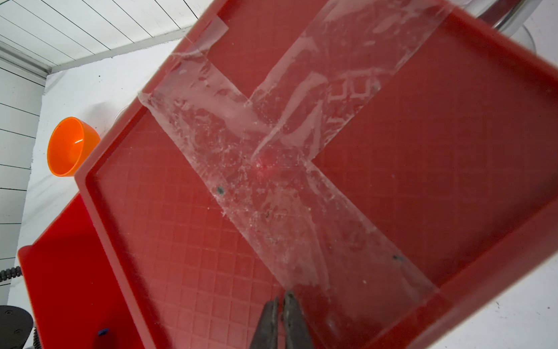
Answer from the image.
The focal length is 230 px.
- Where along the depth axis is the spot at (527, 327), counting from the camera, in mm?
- 216 mm
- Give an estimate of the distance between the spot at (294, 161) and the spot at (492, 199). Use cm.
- 7.4 cm
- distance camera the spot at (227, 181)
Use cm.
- 11.6 cm
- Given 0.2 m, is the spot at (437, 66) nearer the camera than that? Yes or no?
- Yes
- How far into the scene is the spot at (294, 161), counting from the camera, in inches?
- 4.1 in
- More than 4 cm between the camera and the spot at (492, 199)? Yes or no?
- Yes
